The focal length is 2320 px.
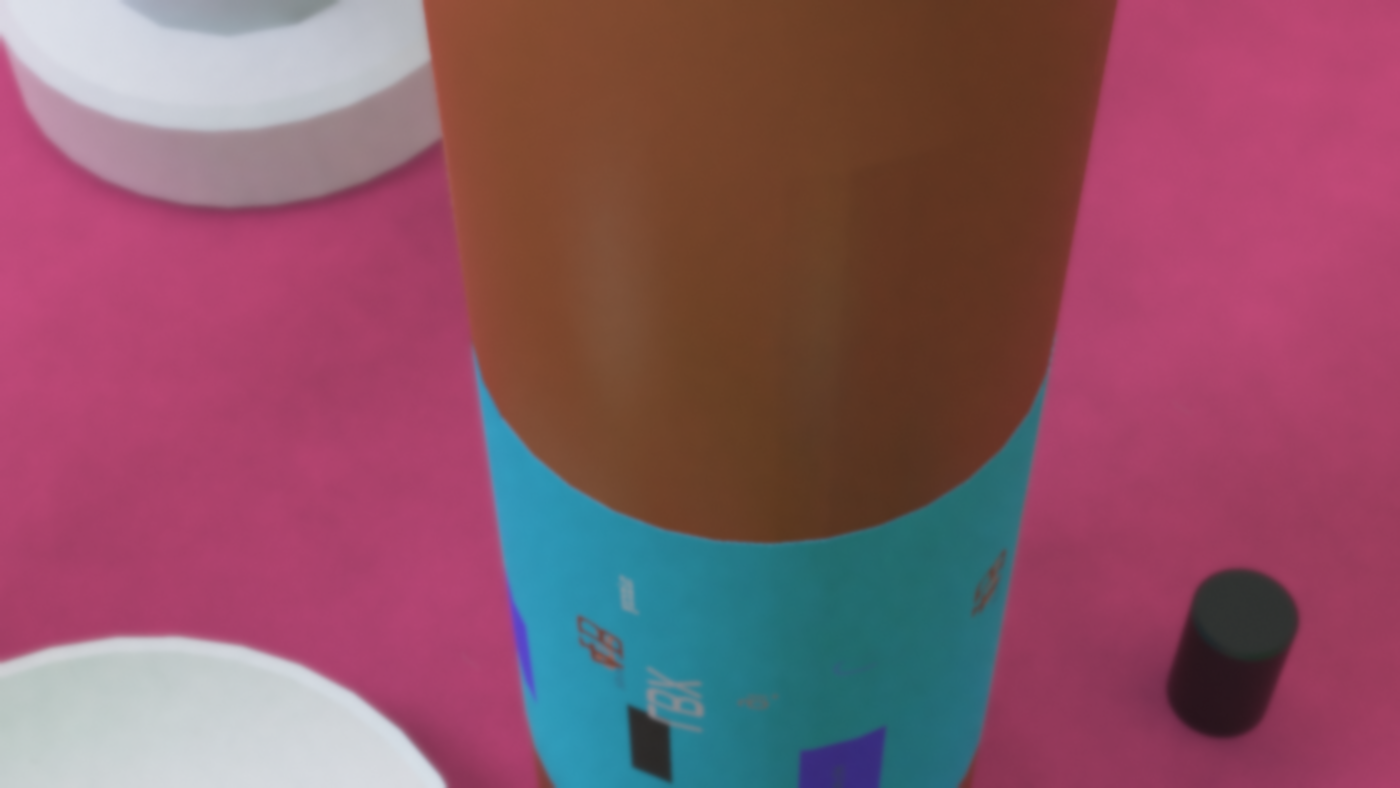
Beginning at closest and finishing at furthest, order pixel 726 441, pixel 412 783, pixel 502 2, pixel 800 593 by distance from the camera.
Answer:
pixel 502 2 → pixel 726 441 → pixel 800 593 → pixel 412 783

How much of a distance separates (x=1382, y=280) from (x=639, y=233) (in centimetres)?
32.2

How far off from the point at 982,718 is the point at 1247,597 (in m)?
0.069

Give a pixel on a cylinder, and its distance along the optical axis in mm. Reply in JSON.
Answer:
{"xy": [1231, 652], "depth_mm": 450}

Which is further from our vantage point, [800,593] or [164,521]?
[164,521]

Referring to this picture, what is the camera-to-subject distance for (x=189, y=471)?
0.519 metres

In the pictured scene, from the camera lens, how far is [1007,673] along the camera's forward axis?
487 mm

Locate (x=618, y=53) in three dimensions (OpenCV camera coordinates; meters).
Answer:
(-0.009, -0.038, 0.258)

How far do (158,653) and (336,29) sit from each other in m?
0.168

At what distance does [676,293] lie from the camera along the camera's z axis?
0.920 ft

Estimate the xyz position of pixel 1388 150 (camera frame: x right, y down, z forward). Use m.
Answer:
(0.169, -0.060, 0.571)

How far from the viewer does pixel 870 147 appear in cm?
26.0

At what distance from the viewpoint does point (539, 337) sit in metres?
0.304

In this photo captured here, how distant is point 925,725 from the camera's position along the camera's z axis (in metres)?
0.386

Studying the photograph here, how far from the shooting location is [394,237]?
1.832ft

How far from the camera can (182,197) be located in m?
0.558

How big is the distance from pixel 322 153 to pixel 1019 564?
190mm

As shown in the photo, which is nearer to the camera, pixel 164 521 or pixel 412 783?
pixel 412 783
